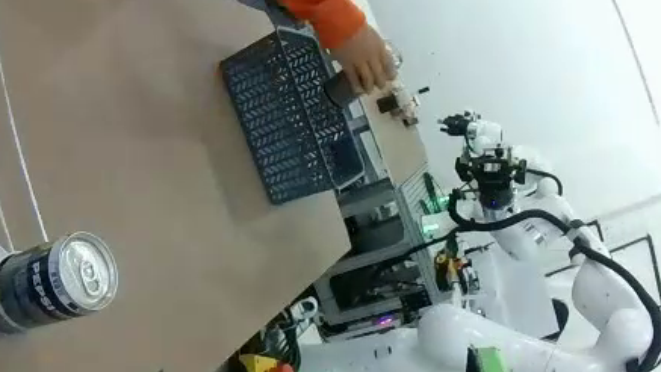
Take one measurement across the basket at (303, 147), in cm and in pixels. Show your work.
Physical size ≈ 28.2 cm
Edge pixels: (264, 39), (322, 191)
Size in pixels = √((322 − 264)² + (191 − 39)²) = 163 px
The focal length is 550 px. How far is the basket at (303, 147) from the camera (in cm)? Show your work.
Distance = focal length × physical size ÷ size in pixels = 550 × 28.2 ÷ 163 = 95.2 cm
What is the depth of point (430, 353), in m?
0.980
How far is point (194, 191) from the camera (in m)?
0.767
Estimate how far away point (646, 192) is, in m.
3.662
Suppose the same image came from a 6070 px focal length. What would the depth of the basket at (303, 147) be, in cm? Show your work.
Distance = focal length × physical size ÷ size in pixels = 6070 × 28.2 ÷ 163 = 1050.1 cm
